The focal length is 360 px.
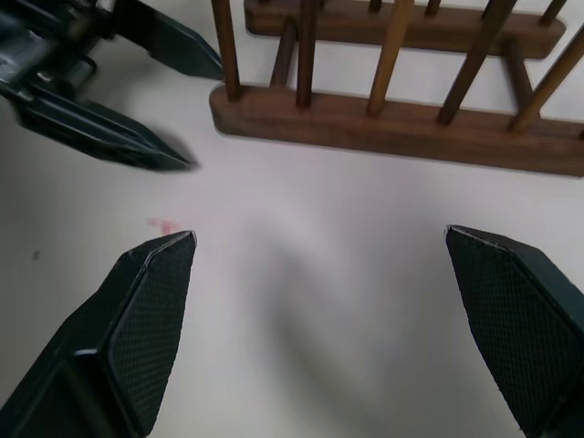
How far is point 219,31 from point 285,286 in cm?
11.8

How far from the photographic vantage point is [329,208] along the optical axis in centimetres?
18.0

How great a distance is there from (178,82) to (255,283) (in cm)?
13.7

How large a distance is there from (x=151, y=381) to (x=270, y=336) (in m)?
0.083

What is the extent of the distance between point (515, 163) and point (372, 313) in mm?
114

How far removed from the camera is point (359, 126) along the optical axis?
188 mm

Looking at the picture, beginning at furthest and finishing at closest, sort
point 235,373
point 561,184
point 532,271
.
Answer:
1. point 561,184
2. point 235,373
3. point 532,271

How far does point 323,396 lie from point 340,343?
2.1 centimetres

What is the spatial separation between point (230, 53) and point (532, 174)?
0.167m

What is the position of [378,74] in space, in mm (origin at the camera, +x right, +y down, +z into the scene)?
(44, -69, 172)

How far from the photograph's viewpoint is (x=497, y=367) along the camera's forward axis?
0.076 m

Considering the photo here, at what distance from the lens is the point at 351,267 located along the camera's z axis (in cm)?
16.3

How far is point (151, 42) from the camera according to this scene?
0.206 m

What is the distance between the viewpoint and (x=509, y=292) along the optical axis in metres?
0.073

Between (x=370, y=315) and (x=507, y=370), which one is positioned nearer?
(x=507, y=370)

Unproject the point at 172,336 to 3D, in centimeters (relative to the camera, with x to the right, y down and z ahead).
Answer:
(-2.6, 2.7, 8.2)

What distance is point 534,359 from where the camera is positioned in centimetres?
6.6

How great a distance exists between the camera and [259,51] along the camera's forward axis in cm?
23.9

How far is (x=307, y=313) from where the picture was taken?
6.04 inches

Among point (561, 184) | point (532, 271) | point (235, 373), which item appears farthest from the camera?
point (561, 184)

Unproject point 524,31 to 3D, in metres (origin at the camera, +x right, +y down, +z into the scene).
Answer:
(0.154, -0.122, 0.233)

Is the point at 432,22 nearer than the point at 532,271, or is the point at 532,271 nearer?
the point at 532,271

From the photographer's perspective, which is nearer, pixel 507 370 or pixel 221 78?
pixel 507 370
